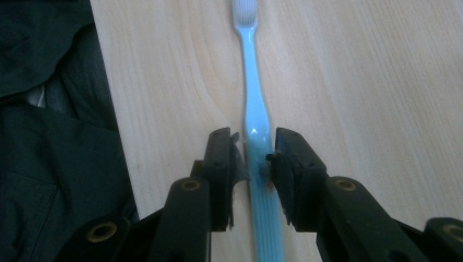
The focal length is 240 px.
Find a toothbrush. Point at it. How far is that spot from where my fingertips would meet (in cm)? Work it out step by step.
Where the fingertips would meet: at (249, 144), depth: about 11.2 cm
Toothbrush: at (264, 198), depth: about 10.7 cm
Forward = object depth - fingertip depth = 10.7 - 11.2 = -0.5 cm
Right of the fingertips: about 0.6 cm
Down from the fingertips: about 2.4 cm
Straight-line distance = sqrt(forward^2 + right^2 + down^2) = sqrt((-0.5)^2 + 0.6^2 + 2.4^2) = 2.5 cm
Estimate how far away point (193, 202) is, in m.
0.061
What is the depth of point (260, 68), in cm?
12.5
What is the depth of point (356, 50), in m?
0.125
